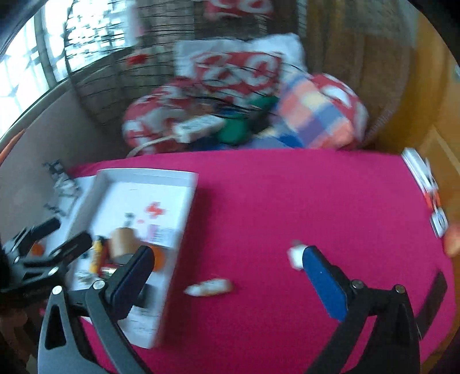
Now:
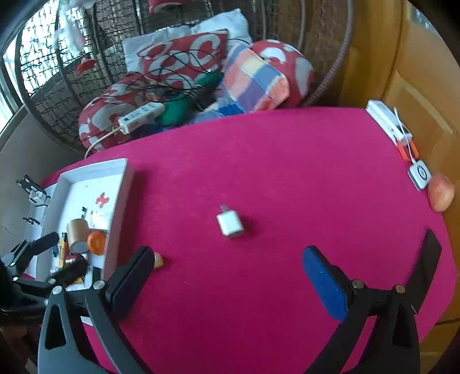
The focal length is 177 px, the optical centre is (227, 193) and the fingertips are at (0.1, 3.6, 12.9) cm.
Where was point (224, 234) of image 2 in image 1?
[294, 266]
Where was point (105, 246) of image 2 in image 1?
[167, 265]
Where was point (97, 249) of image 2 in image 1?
[153, 266]
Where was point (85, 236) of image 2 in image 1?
[134, 248]
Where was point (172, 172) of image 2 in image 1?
[241, 196]
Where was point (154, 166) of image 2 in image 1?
[219, 186]
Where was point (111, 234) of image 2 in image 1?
[175, 253]
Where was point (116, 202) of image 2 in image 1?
[180, 218]
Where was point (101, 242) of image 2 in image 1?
[160, 259]
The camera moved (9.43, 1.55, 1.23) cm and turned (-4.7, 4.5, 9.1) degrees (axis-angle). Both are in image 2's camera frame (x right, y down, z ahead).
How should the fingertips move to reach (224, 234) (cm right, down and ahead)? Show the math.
Match in image 1: (294, 266)
Lens distortion: too large to triangulate
Depth ≈ 21.0 cm
Right of the camera = (x − centre x) × depth / focal length = (224 − 227) × 21.0 / 177 = -0.4 cm
Down from the camera = (y − centre y) × depth / focal length = (234 − 193) × 21.0 / 177 = 4.9 cm
From the fingertips = (right, down, depth) − fingertips = (-0.4, 4.9, 21.0) − (0.1, 3.6, 12.9) = (-0.5, 1.3, 8.1) cm
Would the fingertips close on that exact spot? no
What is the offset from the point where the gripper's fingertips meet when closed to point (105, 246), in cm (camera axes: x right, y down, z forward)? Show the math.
Match in image 1: (167, 265)
Lens distortion: too large to triangulate
Depth ≈ 20.6 cm
Right of the camera ≈ -17.9 cm
Down from the camera ≈ 7.7 cm
From the fingertips = (right, down, depth) − fingertips = (-17.9, 7.7, 20.6) − (0.1, 3.6, 12.9) = (-18.0, 4.1, 7.7) cm
Would the fingertips close on that exact spot? no
